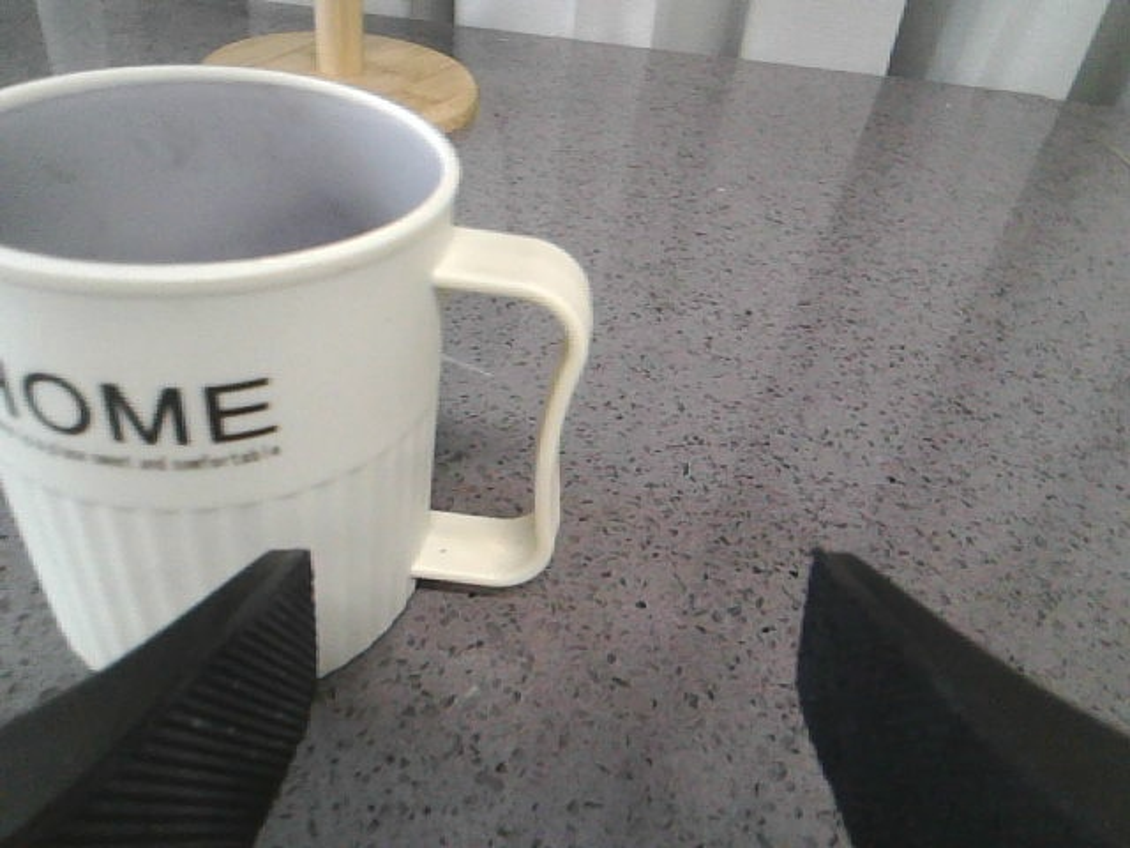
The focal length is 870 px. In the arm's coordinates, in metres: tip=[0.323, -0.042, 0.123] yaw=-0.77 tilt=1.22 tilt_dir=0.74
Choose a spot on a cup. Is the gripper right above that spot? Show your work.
Cup: at (233, 242)
Where the gripper would land: (534, 840)
Gap right in the picture ≈ -0.073 m
Gap up in the picture ≈ 0.098 m
Picture right, in the arm's axes = (cos(yaw), sin(yaw)) = (cos(-0.77), sin(-0.77)) = (0.718, -0.696)
Picture up, in the arm's axes = (-sin(yaw), cos(yaw)) = (0.696, 0.718)
Move = gap right × picture right + gap up × picture up = -0.073 × (0.718, -0.696) + 0.098 × (0.696, 0.718) = (0.016, 0.121) m
New position = tip + move = (0.323, -0.042) + (0.016, 0.121) = (0.339, 0.079) m
Distance to move = √(0.016² + 0.121²) = 0.122 m
Lined up (within 0.02 m)? 0.122 ≥ 0.02, so no
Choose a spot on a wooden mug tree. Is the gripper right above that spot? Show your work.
Wooden mug tree: at (426, 80)
Where the gripper would land: (534, 840)
Gap right in the picture ≈ -0.059 m
Gap up in the picture ≈ 0.366 m
Picture right, in the arm's axes = (cos(yaw), sin(yaw)) = (cos(-0.77), sin(-0.77)) = (0.718, -0.696)
Picture up, in the arm's axes = (-sin(yaw), cos(yaw)) = (0.696, 0.718)
Move = gap right × picture right + gap up × picture up = -0.059 × (0.718, -0.696) + 0.366 × (0.696, 0.718) = (0.212, 0.304) m
New position = tip + move = (0.323, -0.042) + (0.212, 0.304) = (0.535, 0.262) m
Distance to move = √(0.212² + 0.304²) = 0.371 m
Lined up (within 0.02 m)? 0.371 ≥ 0.02, so no
